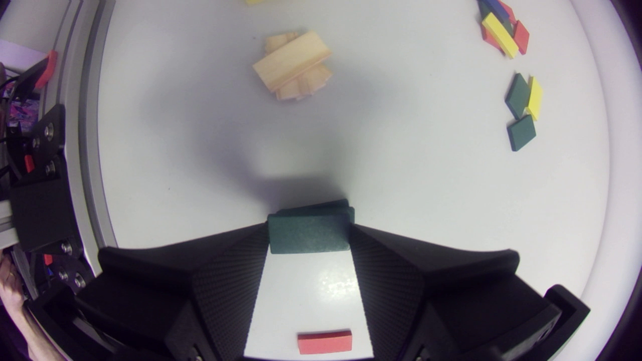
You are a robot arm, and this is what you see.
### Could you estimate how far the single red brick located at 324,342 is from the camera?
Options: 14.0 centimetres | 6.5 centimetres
14.0 centimetres

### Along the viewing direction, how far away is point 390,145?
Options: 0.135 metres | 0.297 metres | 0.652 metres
0.135 metres

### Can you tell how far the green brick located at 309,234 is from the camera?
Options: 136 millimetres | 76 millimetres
136 millimetres

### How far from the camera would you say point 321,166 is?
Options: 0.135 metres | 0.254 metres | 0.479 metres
0.135 metres

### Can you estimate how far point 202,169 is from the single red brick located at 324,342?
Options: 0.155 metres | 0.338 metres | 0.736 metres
0.155 metres

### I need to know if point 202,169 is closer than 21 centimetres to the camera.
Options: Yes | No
Yes

